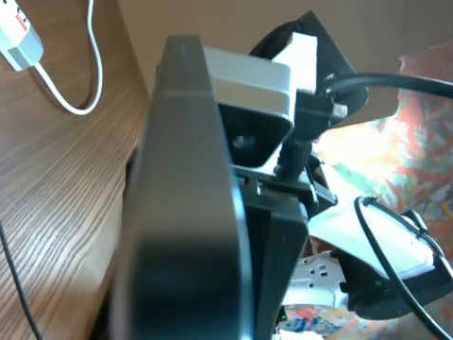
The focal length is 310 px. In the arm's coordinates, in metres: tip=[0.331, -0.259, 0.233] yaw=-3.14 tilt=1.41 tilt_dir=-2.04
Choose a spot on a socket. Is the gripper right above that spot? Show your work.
Socket: at (0, 23)
Spot straight below the gripper: left of the picture
Gap right in the picture ≈ 0.011 m
Gap up in the picture ≈ 0.305 m
Picture right, in the arm's axes = (cos(yaw), sin(yaw)) = (cos(-3.14), sin(-3.14)) = (-1.000, -0.002)
Picture up, in the arm's axes = (-sin(yaw), cos(yaw)) = (0.002, -1.000)
Move = gap right * picture right + gap up * picture up = 0.011 * (-1.000, -0.002) + 0.305 * (0.002, -1.000) = (-0.010, -0.305) m
Goal = tip + move = (0.331, -0.259) + (-0.010, -0.305) = (0.321, -0.564) m
Length of the move = sqrt((-0.010)^2 + (-0.305)^2) = 0.305 m
Lined up (within 0.02 m)? 0.305 >= 0.02, so no
